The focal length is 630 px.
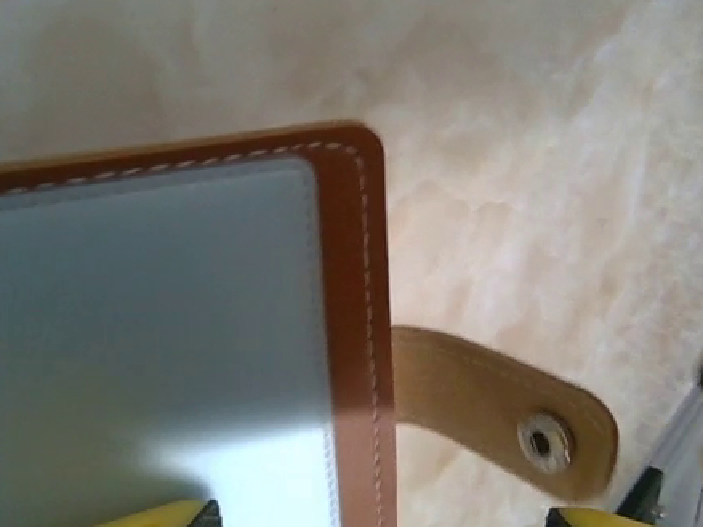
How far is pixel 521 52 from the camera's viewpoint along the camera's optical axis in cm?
18.1

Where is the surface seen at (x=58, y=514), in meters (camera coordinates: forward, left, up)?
(0.082, 0.039, -0.033)

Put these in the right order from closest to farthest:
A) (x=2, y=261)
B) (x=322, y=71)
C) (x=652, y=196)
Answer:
(x=2, y=261) < (x=322, y=71) < (x=652, y=196)

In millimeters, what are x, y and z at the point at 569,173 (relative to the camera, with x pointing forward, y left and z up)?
(224, -78, 32)

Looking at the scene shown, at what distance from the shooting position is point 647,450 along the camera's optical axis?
0.42m

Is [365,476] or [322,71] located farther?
[322,71]

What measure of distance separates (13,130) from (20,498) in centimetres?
4.9

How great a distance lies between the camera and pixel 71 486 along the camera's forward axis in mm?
82

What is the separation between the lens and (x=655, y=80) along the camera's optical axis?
0.27 metres

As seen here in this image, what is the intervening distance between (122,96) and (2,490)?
0.06 m

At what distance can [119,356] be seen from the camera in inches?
3.17

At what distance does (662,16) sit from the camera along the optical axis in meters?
0.26

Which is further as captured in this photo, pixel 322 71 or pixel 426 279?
pixel 426 279

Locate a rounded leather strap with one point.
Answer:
(494,412)

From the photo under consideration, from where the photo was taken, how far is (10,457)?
0.254ft

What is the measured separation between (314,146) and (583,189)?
0.581 ft

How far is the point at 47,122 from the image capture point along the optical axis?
92 millimetres

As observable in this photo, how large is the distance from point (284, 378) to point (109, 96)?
0.164 feet
